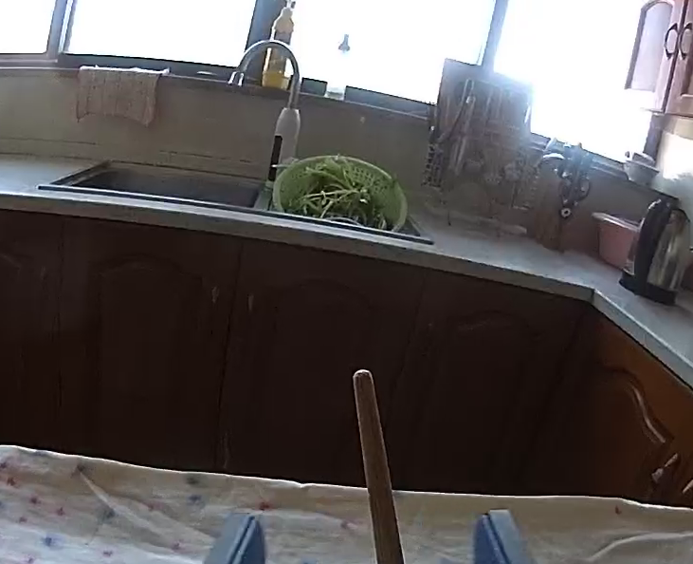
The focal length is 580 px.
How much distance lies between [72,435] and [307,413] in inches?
20.75

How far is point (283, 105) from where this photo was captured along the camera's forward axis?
1.502 metres

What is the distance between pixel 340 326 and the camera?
3.709ft

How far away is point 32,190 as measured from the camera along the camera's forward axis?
1.032 metres

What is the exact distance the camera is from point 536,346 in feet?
3.853

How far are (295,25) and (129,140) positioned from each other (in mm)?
542

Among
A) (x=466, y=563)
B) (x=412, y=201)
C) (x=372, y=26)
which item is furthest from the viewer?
(x=372, y=26)

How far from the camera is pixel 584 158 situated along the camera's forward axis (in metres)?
1.448

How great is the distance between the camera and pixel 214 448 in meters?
1.192

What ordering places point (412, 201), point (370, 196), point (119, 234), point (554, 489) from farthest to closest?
1. point (412, 201)
2. point (370, 196)
3. point (554, 489)
4. point (119, 234)

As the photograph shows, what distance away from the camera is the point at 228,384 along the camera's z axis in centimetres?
115.0

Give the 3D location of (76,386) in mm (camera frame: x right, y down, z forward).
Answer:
(-566, 202, 1119)

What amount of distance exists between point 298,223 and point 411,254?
0.221 metres

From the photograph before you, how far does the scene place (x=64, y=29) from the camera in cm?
156.2

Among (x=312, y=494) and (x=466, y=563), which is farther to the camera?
(x=312, y=494)

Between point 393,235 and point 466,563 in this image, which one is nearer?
point 466,563

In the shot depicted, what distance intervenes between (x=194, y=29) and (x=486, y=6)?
0.887 metres

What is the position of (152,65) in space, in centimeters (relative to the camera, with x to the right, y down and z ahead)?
(-57.4, -66.3, 160.5)

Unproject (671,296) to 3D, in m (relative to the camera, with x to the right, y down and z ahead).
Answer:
(0.745, 0.011, 1.203)

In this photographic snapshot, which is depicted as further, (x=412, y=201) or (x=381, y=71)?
(x=381, y=71)

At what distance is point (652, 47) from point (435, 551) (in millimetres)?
1609

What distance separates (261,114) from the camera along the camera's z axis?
1.506 meters

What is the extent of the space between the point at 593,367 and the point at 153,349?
0.879 m
